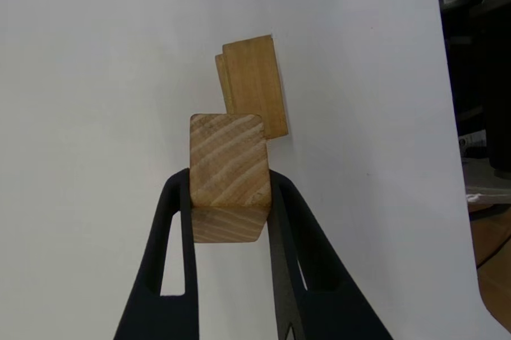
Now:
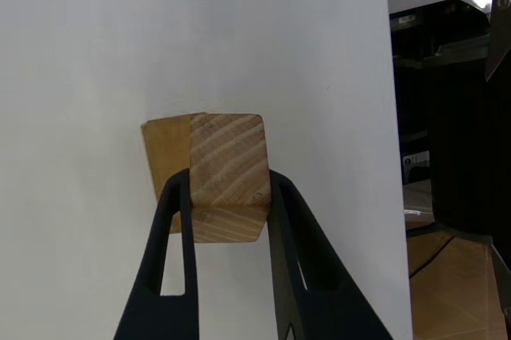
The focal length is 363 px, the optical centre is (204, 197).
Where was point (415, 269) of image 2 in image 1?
[479, 262]
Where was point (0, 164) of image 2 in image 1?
[97, 105]
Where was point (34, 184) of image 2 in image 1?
[124, 121]
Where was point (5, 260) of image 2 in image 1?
[99, 190]
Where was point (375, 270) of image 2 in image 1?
[432, 195]
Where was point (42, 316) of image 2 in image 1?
[128, 241]
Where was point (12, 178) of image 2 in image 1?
[106, 116]
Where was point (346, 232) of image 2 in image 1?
[402, 157]
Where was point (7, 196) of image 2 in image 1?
[102, 133]
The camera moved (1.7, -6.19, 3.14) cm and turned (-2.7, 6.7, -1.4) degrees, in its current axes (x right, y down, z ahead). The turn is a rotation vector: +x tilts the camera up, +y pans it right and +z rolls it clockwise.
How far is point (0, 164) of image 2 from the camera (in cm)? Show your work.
Match in image 1: (97, 105)
Lens distortion: small
With the camera's turn undone = (97, 105) rotated by (2.7, -6.7, 1.4) degrees = (50, 79)
Disparity in y = 79 - 164 = -85 px
Pixels from centre = 79 - 197 = -118 px
Depth = (focal length × move down - pixels from centre × move ahead) / disparity = (363 × (-6.19) - (-118) × 3.14) / (-85) = (-2246.97 - (-370.52)) / (-85) = -1876.45 / (-85) = 22.1 cm
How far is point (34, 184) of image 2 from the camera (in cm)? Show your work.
Match in image 1: (124, 121)
Lens distortion: small
With the camera's turn undone = (124, 121) rotated by (2.7, -6.7, 1.4) degrees = (79, 97)
Disparity in y = 97 - 184 = -87 px
Pixels from centre = 97 - 197 = -100 px
Depth = (focal length × move down - pixels from centre × move ahead) / disparity = (363 × (-6.19) - (-100) × 3.14) / (-87) = (-2246.97 - (-314)) / (-87) = -1932.97 / (-87) = 22.2 cm
